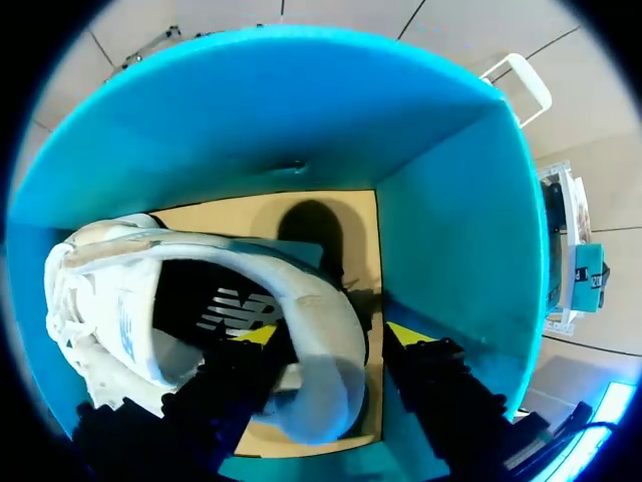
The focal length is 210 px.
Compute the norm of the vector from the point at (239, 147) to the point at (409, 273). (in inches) Around 4.8 inches.
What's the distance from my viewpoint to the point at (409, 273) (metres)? Around 0.132 metres.
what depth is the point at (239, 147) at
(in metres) Around 0.079 metres.
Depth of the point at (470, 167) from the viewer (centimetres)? Around 7.1 centimetres.
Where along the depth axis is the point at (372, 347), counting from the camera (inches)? Around 6.8 inches.
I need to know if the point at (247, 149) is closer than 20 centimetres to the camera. Yes.
